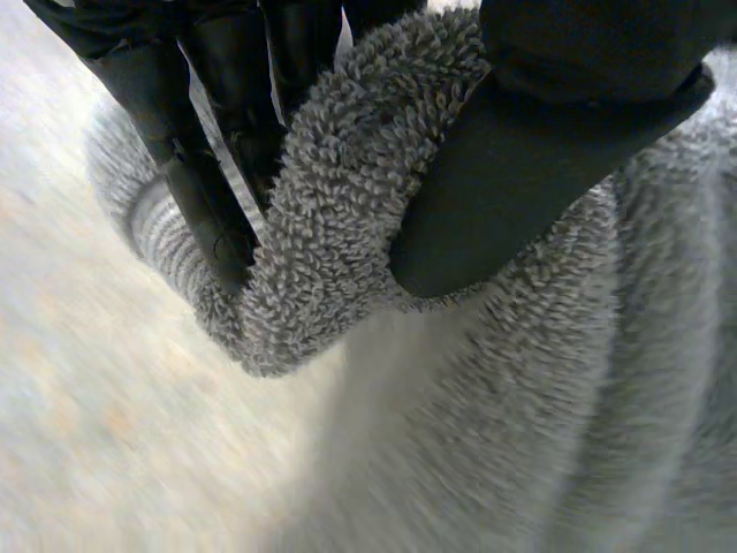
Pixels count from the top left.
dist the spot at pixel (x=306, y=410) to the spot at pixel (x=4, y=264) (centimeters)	44.0
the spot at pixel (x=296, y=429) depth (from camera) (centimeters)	60.9
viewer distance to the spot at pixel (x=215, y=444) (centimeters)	57.8
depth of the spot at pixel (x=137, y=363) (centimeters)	58.6
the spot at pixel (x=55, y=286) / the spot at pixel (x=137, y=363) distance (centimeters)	15.0
